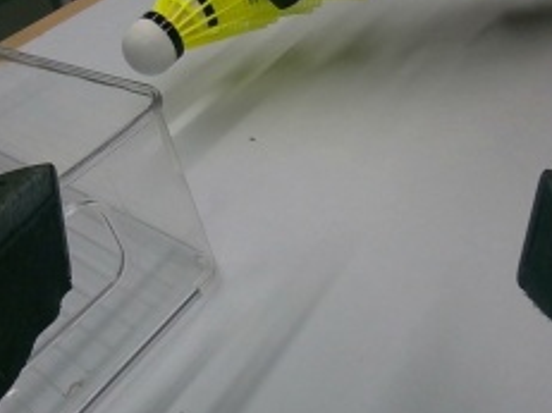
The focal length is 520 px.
Q1. which one closer to camera, the spot at pixel <400, 44> or the spot at pixel <354, 340>?
A1. the spot at pixel <354, 340>

Q2. what depth is the spot at pixel <194, 180> at
In cm, please. Spell it out.
A2. twenty-five centimetres

Q3. how far away is the spot at pixel <421, 364> from the camera in this shot
In cm, please. Spell it out.
A3. sixteen centimetres

Q4. Is the camera closer to the spot at pixel <357, 79> than to the spot at pixel <457, 237>?
A4. no

Q5. Tell me the distance from the viewpoint to the spot at pixel <211, 120>. In cm, please. Spell it out.
A5. twenty-eight centimetres

